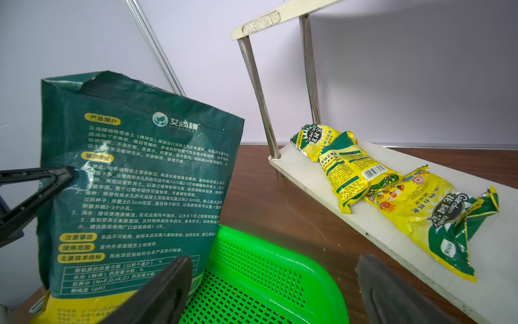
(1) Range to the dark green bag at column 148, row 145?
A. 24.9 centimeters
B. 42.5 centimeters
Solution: A.
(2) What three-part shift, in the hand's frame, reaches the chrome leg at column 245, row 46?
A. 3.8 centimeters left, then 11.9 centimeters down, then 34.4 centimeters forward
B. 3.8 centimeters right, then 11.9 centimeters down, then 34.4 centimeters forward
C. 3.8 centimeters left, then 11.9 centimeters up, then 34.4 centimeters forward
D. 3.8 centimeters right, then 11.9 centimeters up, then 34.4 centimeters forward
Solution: C.
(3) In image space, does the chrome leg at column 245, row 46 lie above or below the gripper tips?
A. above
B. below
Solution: A.
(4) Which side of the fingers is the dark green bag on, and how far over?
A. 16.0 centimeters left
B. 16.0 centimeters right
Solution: A.
